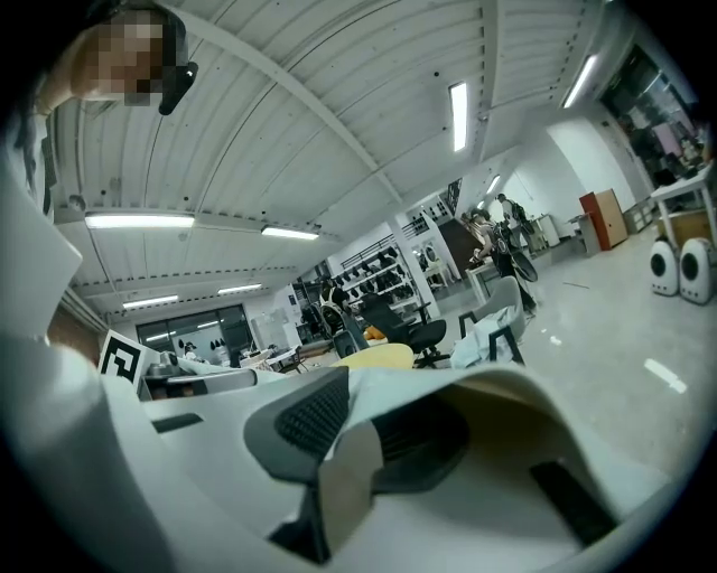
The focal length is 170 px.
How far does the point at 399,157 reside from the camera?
2.344 meters

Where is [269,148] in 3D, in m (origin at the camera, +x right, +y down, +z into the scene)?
(-0.975, -1.490, 1.437)

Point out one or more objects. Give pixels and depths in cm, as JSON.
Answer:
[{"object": "cloth", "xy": [480, 340], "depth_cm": 79.1}]

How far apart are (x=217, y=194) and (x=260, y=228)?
0.914 meters

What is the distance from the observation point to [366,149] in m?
2.015

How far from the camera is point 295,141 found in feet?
4.931

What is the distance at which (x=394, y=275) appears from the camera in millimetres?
3521

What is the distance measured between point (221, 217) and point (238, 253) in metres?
1.348

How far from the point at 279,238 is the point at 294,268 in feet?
5.555

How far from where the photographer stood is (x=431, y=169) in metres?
2.978

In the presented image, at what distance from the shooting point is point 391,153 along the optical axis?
7.360 feet

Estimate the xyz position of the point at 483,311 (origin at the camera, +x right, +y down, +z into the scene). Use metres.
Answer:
(0.903, 0.207, 1.041)

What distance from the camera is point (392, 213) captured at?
3836 mm

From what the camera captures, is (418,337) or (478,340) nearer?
(478,340)

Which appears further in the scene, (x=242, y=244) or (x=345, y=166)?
(x=242, y=244)

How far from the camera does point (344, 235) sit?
14.933ft

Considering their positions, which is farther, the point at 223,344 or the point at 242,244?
the point at 223,344

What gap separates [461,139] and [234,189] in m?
3.109
